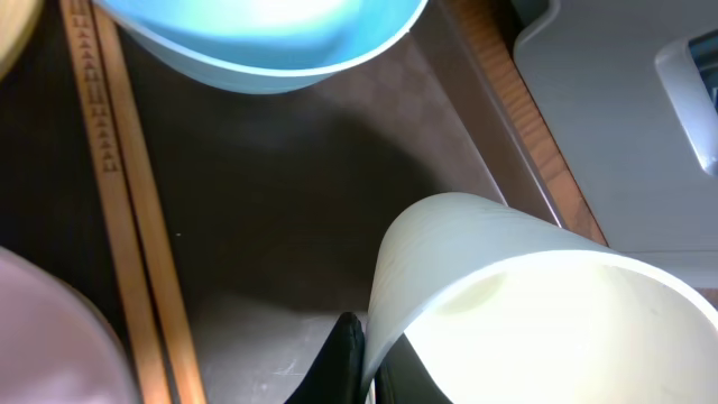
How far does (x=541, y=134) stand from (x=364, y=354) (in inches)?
6.79

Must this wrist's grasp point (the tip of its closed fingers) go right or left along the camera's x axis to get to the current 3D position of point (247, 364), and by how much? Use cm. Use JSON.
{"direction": "left", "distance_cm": 4.0}

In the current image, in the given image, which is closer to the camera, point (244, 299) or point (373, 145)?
point (244, 299)

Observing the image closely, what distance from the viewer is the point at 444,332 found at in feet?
0.41

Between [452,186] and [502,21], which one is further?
[502,21]

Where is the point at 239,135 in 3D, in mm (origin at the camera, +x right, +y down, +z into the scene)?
(-46, -25, 136)

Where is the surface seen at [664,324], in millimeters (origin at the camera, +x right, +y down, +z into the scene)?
(67, 27, 80)

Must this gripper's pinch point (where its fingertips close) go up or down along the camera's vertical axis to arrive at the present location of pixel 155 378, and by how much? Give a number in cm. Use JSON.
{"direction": "down", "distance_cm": 2.3}

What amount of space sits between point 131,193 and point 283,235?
52 mm

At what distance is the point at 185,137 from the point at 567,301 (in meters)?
0.14

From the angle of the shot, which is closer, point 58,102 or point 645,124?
point 58,102

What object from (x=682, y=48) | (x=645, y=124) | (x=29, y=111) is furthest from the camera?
(x=645, y=124)

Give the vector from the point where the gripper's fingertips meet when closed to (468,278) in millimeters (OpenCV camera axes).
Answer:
(20, -20, -30)

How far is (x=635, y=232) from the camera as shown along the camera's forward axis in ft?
0.65

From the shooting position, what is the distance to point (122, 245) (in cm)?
11.6

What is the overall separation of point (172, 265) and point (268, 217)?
0.119ft

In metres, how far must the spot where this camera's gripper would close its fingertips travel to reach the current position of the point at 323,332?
0.05

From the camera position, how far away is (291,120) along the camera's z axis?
14.5cm

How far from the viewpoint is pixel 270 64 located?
140 mm

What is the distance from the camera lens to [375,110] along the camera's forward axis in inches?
6.28

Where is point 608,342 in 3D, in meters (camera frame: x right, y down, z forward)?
(0.065, 0.037, 0.095)

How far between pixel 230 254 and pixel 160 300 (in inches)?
1.03

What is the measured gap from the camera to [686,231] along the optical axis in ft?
0.58

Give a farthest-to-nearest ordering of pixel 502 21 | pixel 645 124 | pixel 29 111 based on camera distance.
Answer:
pixel 502 21, pixel 645 124, pixel 29 111

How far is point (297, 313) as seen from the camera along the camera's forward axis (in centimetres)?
13.9

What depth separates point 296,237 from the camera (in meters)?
0.14

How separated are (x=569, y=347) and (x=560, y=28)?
0.469 ft
